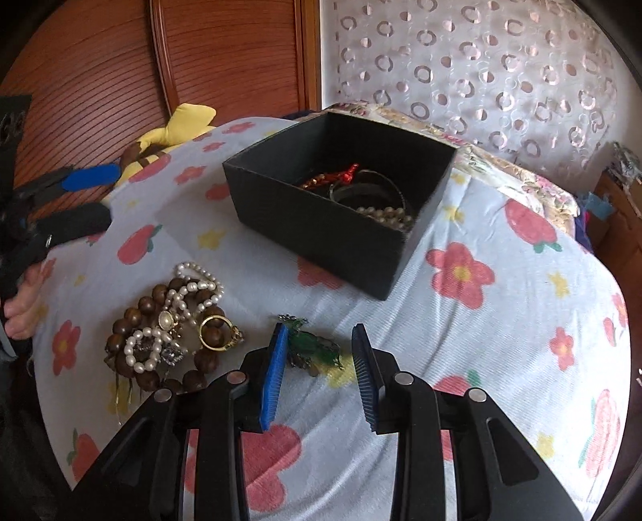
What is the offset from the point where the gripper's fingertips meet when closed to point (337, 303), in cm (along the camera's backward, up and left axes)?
(-1.5, 1.7, -0.9)

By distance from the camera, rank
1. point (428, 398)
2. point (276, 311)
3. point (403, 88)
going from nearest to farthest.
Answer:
point (428, 398) < point (276, 311) < point (403, 88)

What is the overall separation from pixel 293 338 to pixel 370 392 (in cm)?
5.7

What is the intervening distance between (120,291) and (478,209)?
1.071ft

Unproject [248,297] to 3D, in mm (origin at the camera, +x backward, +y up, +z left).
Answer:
(-148, -17, 44)

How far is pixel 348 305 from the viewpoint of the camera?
14.2 centimetres

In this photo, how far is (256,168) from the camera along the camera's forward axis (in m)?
0.169

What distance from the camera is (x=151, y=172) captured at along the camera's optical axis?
0.921 feet

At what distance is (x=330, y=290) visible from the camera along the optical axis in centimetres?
15.0

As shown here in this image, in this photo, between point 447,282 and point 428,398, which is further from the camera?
point 447,282

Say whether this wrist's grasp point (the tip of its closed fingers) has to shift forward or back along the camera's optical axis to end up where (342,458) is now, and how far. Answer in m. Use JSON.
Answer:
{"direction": "back", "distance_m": 0.038}

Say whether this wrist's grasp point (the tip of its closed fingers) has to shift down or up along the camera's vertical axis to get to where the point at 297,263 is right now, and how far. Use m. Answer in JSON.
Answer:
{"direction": "up", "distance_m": 0.041}

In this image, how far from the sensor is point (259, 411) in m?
0.065

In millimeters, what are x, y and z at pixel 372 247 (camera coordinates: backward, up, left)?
(-116, 11, -25)

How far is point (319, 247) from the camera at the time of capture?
144 millimetres

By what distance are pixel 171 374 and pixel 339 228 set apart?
12.5 cm

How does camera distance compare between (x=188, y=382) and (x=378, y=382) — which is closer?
(x=378, y=382)

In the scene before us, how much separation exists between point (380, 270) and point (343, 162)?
14.4cm

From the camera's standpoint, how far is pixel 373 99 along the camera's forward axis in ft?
5.473

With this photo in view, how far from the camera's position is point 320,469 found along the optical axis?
0.088 m

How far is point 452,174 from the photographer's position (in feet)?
0.768

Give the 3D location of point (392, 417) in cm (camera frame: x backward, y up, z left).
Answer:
(-6.4, -4.5, -2.2)

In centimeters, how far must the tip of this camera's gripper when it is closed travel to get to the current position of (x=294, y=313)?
2.3

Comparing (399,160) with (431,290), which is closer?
(431,290)

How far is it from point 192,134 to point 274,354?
0.699 m

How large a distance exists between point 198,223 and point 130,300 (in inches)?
3.51

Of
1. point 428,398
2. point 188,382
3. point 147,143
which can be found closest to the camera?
point 428,398
